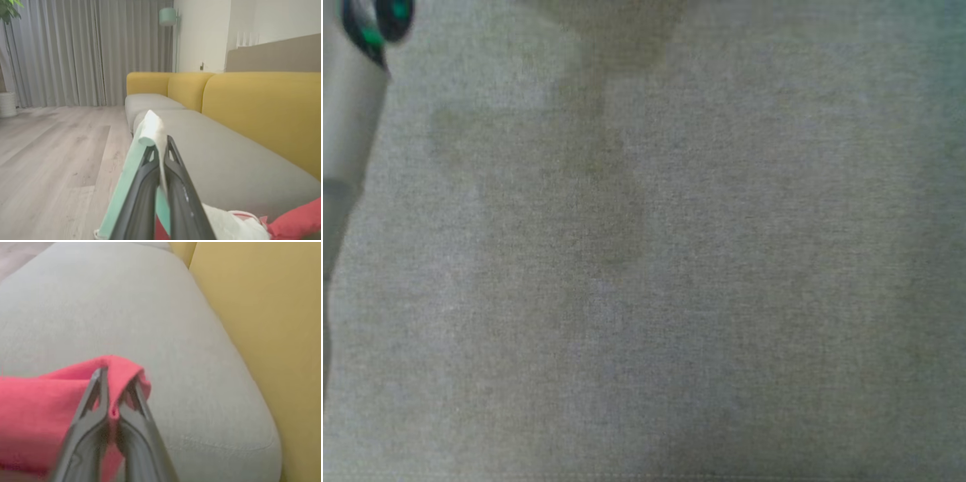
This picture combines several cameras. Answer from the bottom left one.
i need the depth for point (223, 450)
Use cm.
36.8
Along the viewing direction, how far away is the grey seat @ (109, 286)? Use cm.
62.7
How far away from the viewer does point (265, 317) sit? Use cm.
60.7
From the camera, how far is point (123, 347)? Use cm.
42.9
hey which is further back, point (194, 478) or point (148, 329)
point (148, 329)
Between point (231, 346) and point (3, 265), which is further from where the shot was taken?
point (3, 265)
What is the direct line distance between the grey seat @ (109, 286) and point (265, 317)? Use cm.
33.7
